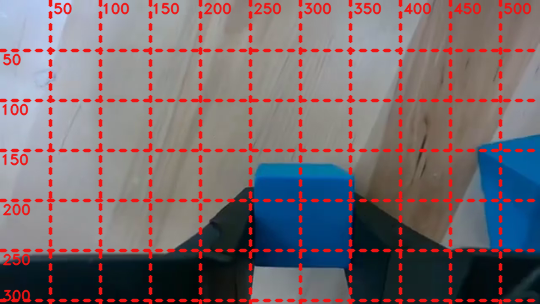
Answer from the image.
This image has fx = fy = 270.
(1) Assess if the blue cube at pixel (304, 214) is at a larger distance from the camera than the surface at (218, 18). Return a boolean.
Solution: False
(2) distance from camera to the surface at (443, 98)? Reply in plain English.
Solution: Its depth is about 0.103 m.
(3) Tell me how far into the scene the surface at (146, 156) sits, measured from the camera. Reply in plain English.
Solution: Depth: 0.113 m.
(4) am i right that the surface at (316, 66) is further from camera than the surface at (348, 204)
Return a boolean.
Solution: True
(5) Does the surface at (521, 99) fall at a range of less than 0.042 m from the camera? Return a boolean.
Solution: False
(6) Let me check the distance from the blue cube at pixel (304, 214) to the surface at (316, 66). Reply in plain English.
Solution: I get 0.057 m.
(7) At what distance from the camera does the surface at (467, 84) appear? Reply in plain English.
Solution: The depth is 0.102 m.
